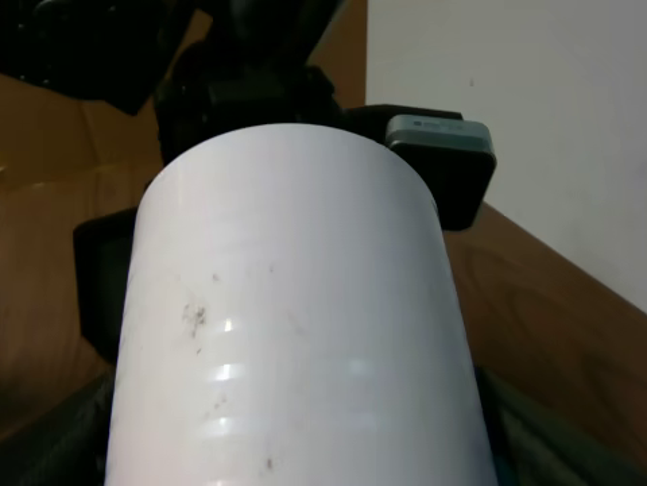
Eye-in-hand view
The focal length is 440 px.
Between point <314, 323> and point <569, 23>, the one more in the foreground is point <314, 323>.
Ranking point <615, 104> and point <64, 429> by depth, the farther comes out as point <615, 104>.
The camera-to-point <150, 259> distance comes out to 0.083 m.
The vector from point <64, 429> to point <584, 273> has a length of 0.618 m.
